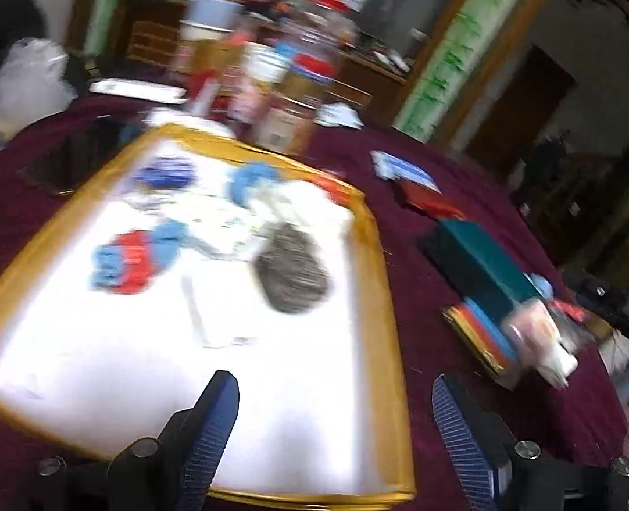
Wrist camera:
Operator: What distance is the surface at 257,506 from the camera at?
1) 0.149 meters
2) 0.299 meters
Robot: 1
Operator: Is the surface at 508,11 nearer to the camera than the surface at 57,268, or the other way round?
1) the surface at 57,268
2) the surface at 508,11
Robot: 1
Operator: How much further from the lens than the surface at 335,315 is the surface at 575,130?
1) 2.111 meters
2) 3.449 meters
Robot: 2
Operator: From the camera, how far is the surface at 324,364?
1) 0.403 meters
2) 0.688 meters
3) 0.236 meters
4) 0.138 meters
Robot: 3
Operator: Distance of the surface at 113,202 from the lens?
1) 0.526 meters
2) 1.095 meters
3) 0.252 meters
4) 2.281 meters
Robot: 3
